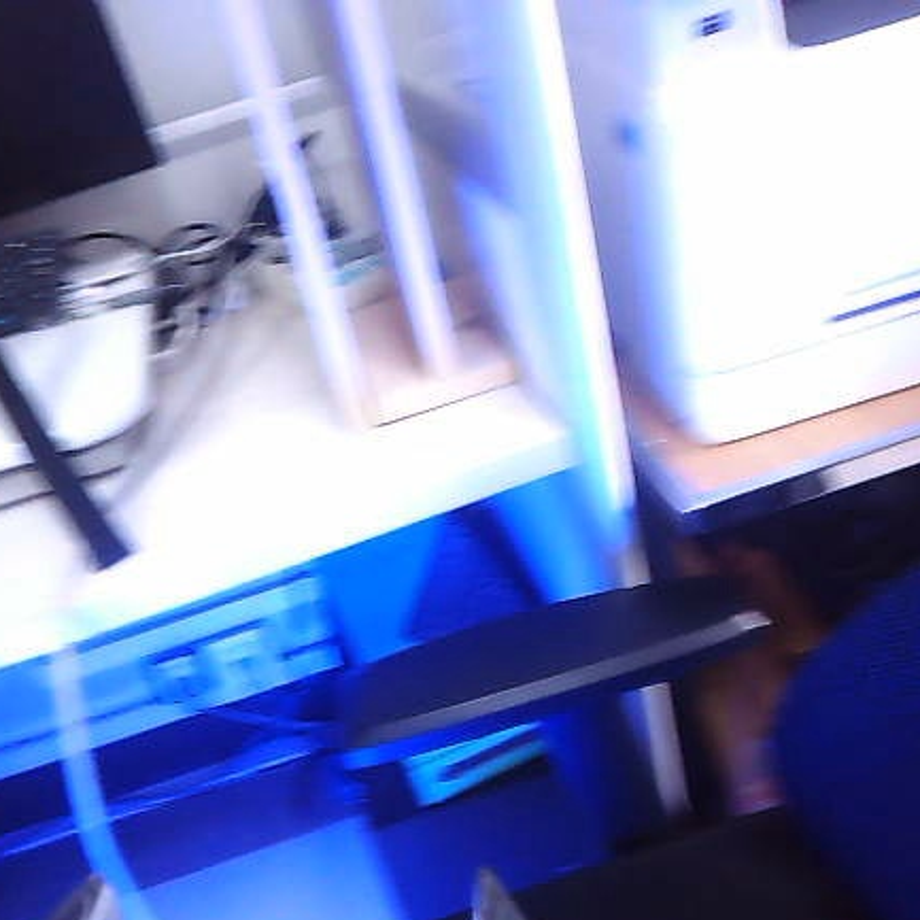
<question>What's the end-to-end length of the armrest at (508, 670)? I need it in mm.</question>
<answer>255 millimetres.</answer>
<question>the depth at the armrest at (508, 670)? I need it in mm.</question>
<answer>579 millimetres.</answer>
